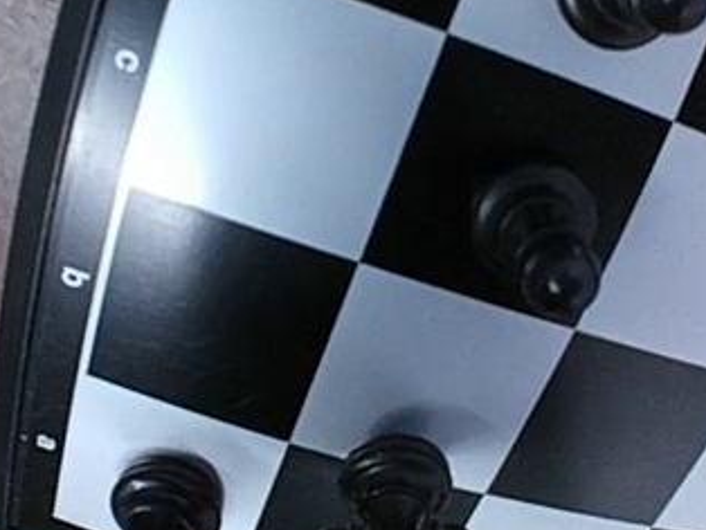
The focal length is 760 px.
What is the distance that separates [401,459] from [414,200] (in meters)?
0.035

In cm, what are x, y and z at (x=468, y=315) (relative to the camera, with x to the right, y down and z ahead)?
(1.5, 0.7, 10.2)

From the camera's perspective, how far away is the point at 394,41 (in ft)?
0.285

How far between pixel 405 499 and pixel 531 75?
57mm

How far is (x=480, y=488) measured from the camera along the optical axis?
0.115 metres

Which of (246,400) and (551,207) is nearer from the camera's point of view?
(551,207)

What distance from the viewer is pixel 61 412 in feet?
0.365

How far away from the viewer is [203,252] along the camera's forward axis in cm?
9.9

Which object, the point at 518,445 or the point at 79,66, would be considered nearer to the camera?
the point at 79,66

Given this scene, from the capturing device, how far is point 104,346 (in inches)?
4.17

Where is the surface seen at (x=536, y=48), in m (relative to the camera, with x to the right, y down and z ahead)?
(0.022, -0.026, 0.087)

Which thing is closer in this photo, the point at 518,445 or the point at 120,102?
the point at 120,102

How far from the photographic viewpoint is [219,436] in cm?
11.2

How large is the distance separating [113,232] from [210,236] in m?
0.013

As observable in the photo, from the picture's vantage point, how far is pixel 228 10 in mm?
86

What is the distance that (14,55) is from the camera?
0.344 ft

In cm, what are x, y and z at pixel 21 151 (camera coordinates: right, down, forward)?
(-5.2, -1.7, 11.1)

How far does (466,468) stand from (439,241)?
0.124 feet

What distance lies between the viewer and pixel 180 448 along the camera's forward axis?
11.3 centimetres
